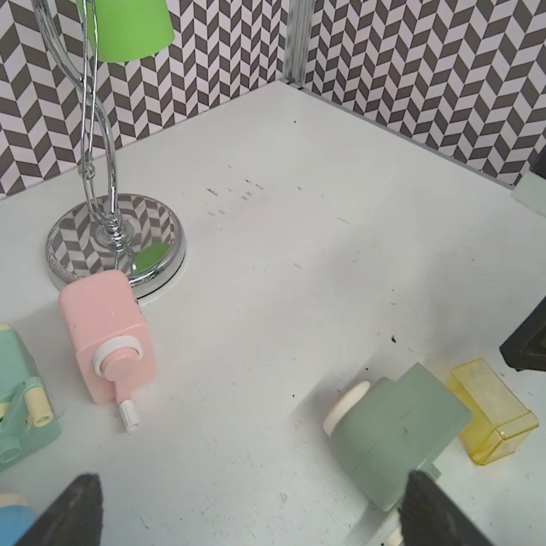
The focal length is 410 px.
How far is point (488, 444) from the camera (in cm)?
30.3
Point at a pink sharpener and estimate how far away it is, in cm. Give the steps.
Pixel: (98, 304)
Endpoints: (90, 276), (138, 421)
Apparent size = √((138 - 90)² + (421 - 276)²) = 153 px
True size ≈ 11.3 cm
Distance from the camera = focal length · true size / apparent size = 410 · 11.3 / 153 = 30.3 cm
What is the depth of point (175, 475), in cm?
30.1
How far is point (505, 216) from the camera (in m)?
0.517
